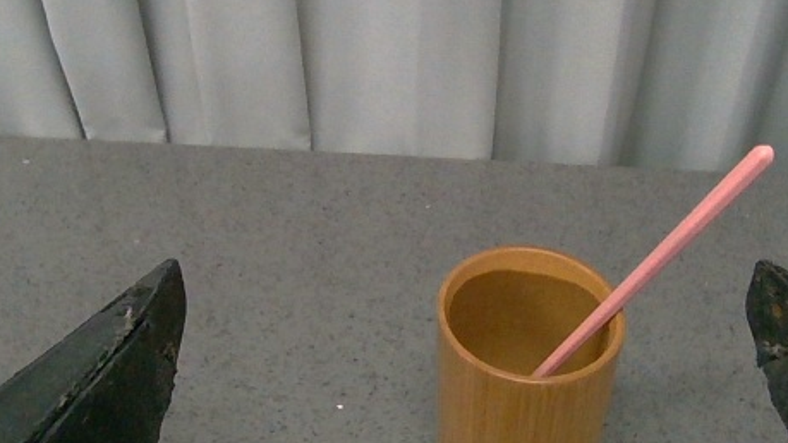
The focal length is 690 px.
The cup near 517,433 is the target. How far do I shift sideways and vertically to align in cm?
right 4.4 centimetres; down 19.3 centimetres
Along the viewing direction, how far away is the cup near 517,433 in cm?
29.4 centimetres
